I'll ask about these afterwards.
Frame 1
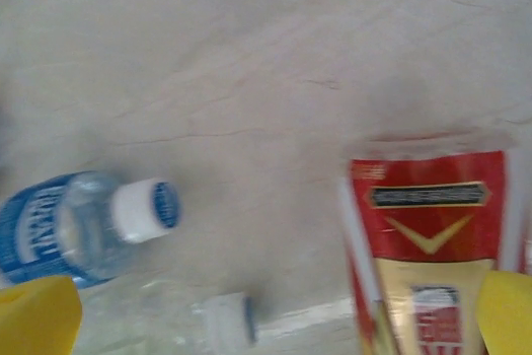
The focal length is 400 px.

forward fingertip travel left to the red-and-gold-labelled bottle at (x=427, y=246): 4.0 centimetres
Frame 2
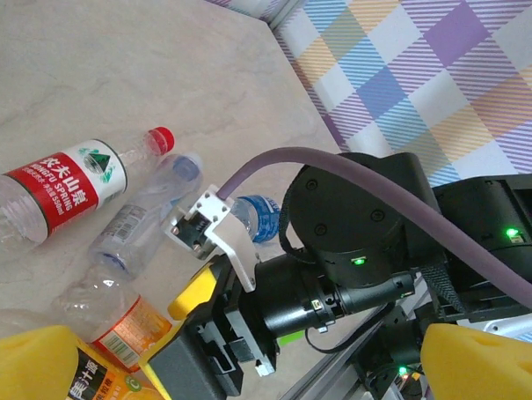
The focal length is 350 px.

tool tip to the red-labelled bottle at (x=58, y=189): 24.8 centimetres
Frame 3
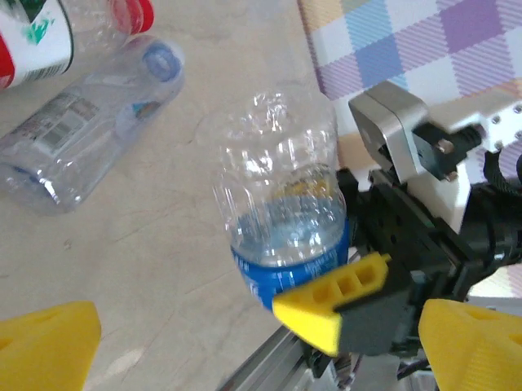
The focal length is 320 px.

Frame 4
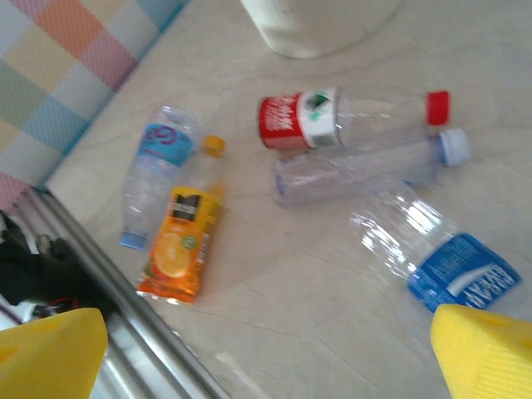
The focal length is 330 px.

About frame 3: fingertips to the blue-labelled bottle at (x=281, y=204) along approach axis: 7.4 centimetres
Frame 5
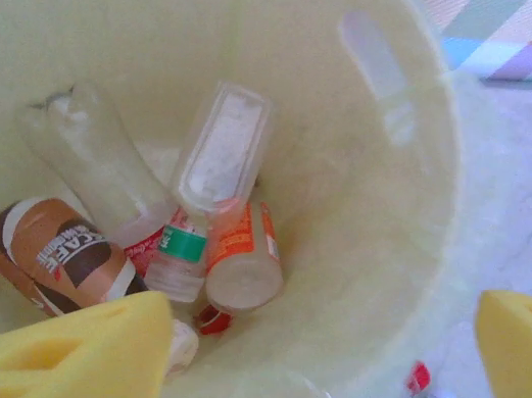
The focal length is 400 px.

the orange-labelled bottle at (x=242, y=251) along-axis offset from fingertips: 16.9 centimetres
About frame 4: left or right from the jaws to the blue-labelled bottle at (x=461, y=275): right
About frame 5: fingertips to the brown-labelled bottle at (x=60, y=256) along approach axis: 12.9 centimetres
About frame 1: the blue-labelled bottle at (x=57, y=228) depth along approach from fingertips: 8.4 centimetres
